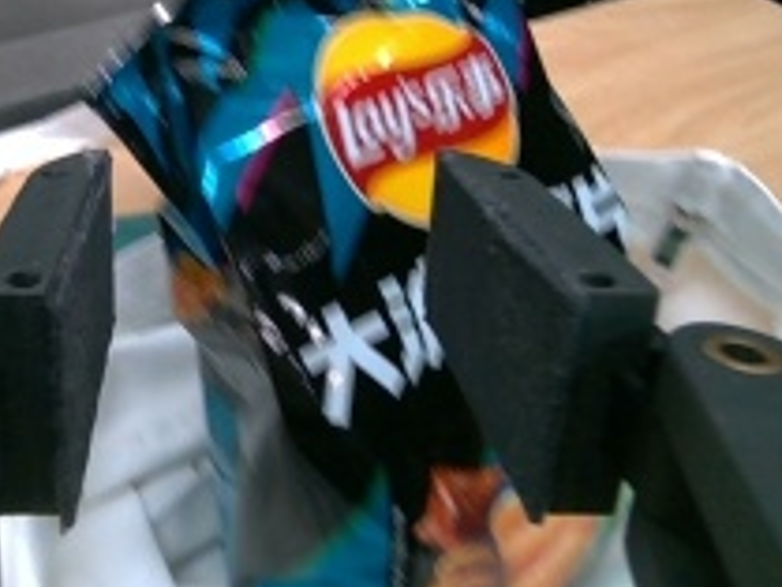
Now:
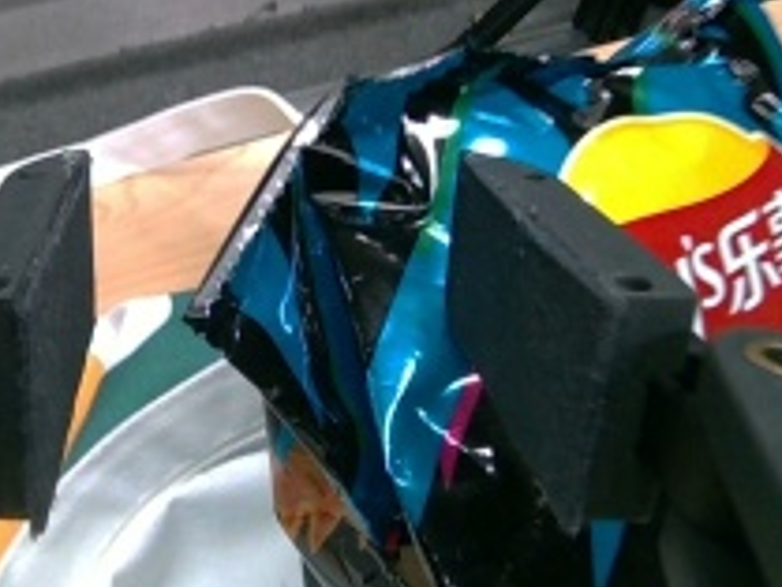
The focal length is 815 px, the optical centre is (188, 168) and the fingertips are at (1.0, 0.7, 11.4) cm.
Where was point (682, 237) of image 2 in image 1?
[397, 77]
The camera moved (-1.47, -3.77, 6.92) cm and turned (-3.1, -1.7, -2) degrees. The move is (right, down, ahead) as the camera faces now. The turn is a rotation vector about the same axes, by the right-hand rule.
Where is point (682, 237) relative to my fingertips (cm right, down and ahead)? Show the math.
Same point in image 1: (397, 77)
Lens distortion: small
Without the rotation = (397, 77) rotated by (3.1, 1.7, 2) degrees = (429, 39)
Disparity in x = 429 − 682 = -253 px
Pixels from centre = 429 − 188 = 241 px
Depth = (focal length × move right − pixels from centre × move ahead) / disparity = (815 × (-1.47) − 241 × 6.92) / (-253) = (-1198.05 − 1667.72) / (-253) = -2865.77 / (-253) = 11.3 cm
Right of the camera = (x − centre x) × depth / focal length = (682 − 188) × 11.3 / 815 = 6.8 cm
Down from the camera = (y − centre y) × depth / focal length = (237 − 168) × 11.3 / 815 = 1.0 cm
Offset = (right, down, depth) − fingertips = (6.8, 1.0, 11.3) − (1.0, 0.7, 11.4) = (5.8, 0.3, -0.1) cm
Between the fingers? no
